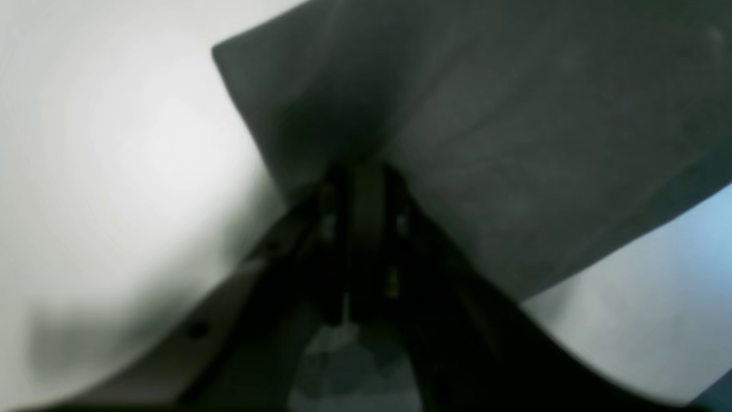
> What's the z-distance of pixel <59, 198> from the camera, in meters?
0.107m
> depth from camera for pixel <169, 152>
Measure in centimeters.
11.1cm
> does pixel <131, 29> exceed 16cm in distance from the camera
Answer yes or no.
No
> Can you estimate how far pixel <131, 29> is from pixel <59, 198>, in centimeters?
5.2cm
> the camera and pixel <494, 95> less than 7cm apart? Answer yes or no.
No
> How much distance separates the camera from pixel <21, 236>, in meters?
0.106m
